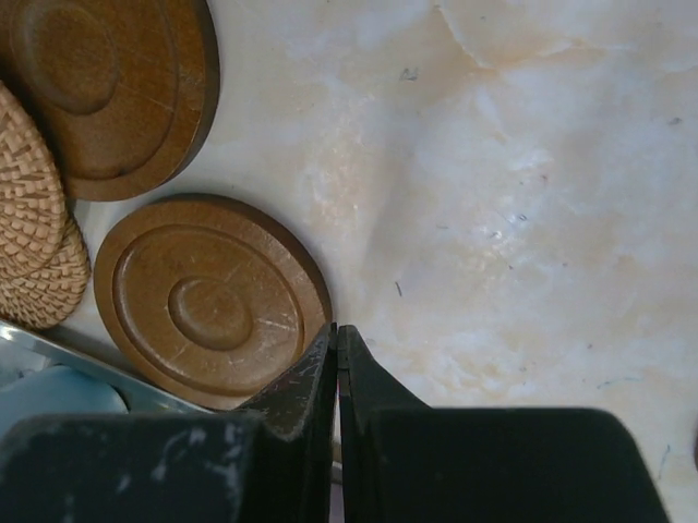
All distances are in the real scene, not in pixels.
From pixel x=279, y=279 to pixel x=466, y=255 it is 3.0 in.
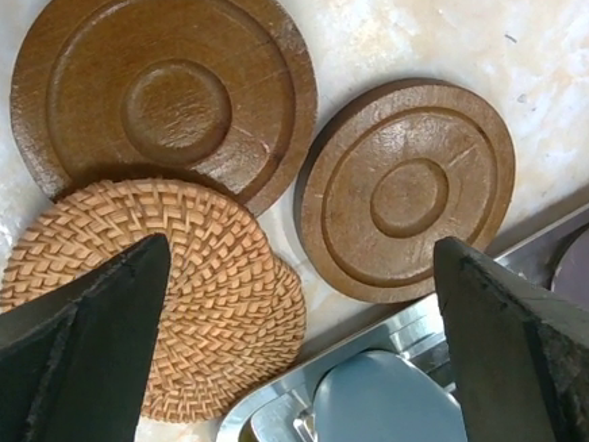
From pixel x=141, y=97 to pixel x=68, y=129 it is 1.1 in.
